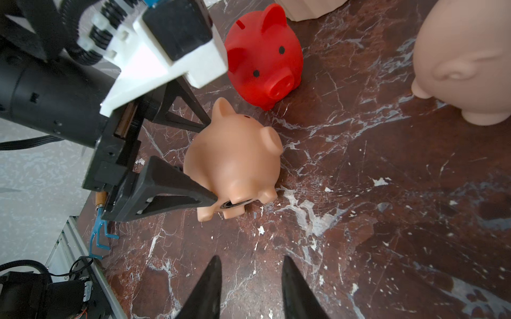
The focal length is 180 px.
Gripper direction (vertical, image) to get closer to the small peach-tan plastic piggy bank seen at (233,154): up.
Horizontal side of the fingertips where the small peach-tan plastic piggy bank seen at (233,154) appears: left
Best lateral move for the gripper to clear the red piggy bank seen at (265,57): left.
